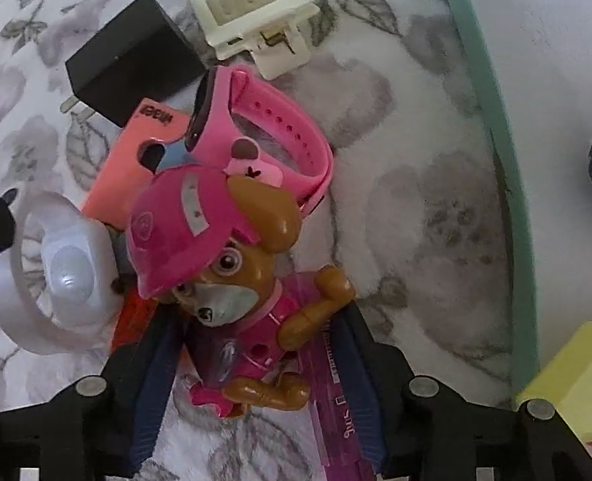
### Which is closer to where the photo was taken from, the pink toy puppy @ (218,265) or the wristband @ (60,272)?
pink toy puppy

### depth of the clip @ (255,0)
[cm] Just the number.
15.2

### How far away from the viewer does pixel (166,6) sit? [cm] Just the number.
19.0

